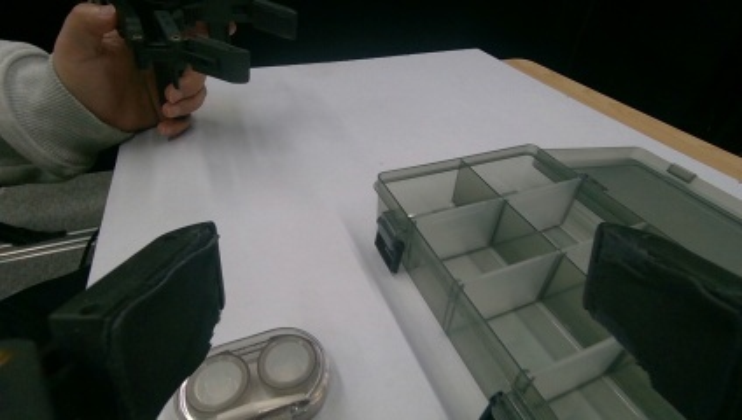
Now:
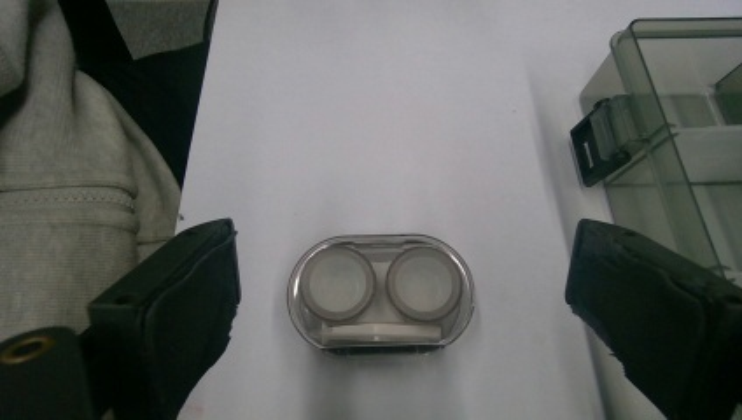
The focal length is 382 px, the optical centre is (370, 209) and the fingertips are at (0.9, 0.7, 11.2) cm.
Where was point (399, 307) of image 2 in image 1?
[270, 383]
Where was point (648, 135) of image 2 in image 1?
[405, 227]
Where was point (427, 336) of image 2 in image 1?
[297, 398]
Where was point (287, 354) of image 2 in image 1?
out of view
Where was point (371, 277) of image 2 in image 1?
[245, 369]
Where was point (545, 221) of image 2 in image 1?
[374, 303]
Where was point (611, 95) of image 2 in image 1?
[382, 212]
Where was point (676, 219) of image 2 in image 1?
[444, 283]
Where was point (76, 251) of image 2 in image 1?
out of view
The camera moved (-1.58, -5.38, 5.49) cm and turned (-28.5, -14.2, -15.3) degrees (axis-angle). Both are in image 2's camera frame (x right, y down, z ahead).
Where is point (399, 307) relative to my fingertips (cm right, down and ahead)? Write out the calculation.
Same point in image 1: (270, 383)
Lens distortion: small
With the camera's turn undone = (270, 383) rotated by (28.5, 14.2, 15.3) degrees = (358, 165)
Disparity in y = 165 − 307 = -142 px
Pixels from centre = 165 − 209 = -44 px
Depth = (focal length × move down − pixels from centre × move ahead) ÷ disparity = (382 × (-5.38) − (-44) × 5.49) ÷ (-142) = (-2055.16 − (-241.56)) ÷ (-142) = -1813.6 ÷ (-142) = 12.8 cm
Right of the camera = (x − centre x) × depth ÷ focal length = (399 − 370) × 12.8 ÷ 382 = 1.0 cm
Down from the camera = (y − centre y) × depth ÷ focal length = (307 − 209) × 12.8 ÷ 382 = 3.3 cm
From the fingertips = (right, down, depth) − fingertips = (1.0, 3.3, 12.8) − (0.9, 0.7, 11.2) = (0.1, 2.6, 1.6) cm
Between the fingers? no
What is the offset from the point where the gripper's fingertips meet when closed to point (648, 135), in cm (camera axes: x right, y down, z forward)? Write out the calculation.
Same point in image 1: (405, 227)
Lens distortion: small
With the camera's turn undone = (405, 227) rotated by (28.5, 14.2, 15.3) degrees = (536, 46)
Disparity in x = 536 − 648 = -112 px
Pixels from centre = 536 − 370 = 166 px
Depth = (focal length × move right − pixels from centre × move ahead) ÷ disparity = (382 × (-1.58) − 166 × 5.49) ÷ (-112) = (-603.56 − 911.34) ÷ (-112) = -1514.9 ÷ (-112) = 13.5 cm
Right of the camera = (x − centre x) × depth ÷ focal length = (648 − 370) × 13.5 ÷ 382 = 9.8 cm
Down from the camera = (y − centre y) × depth ÷ focal length = (135 − 209) × 13.5 ÷ 382 = -2.6 cm
From the fingertips = (right, down, depth) − fingertips = (9.8, -2.6, 13.5) − (0.9, 0.7, 11.2) = (8.9, -3.3, 2.3) cm
Between the fingers? no
